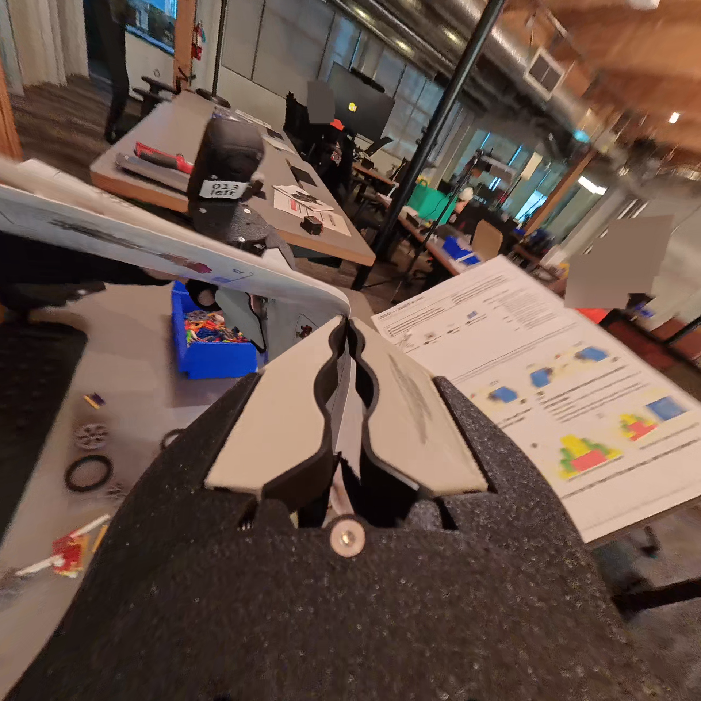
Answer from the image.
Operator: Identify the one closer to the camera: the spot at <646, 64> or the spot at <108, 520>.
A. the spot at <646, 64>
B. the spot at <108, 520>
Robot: B
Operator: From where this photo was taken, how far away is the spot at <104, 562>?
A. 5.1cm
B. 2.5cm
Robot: A
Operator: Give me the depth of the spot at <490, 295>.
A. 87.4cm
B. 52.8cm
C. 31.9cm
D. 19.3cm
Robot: B
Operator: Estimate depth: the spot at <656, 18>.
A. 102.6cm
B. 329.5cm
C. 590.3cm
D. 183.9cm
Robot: B
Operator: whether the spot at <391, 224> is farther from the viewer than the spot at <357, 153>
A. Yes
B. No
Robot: B
